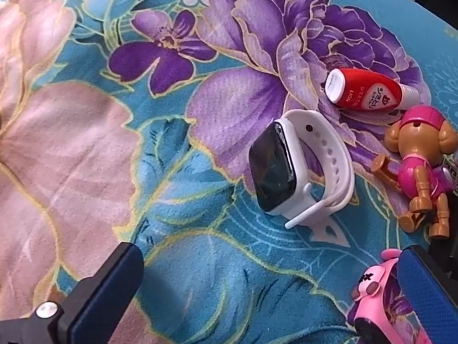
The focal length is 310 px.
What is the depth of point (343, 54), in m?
0.222
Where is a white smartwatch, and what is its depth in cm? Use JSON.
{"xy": [280, 174], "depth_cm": 13.1}
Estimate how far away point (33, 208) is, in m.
0.111
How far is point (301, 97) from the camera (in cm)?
18.6
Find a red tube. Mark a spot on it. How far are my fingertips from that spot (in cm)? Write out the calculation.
Where the fingertips would meet: at (267, 235), depth ≈ 13.1 cm
Red tube: at (349, 88), depth ≈ 17.9 cm
Ahead = object depth - fingertip depth = 17.9 - 13.1 = 4.8 cm
Right of the fingertips ≈ 5.0 cm
Down from the fingertips ≈ -7.5 cm
Total distance = √(ahead² + right² + down²) = √(4.8² + 5.0² + (-7.5)²) = 10.2 cm
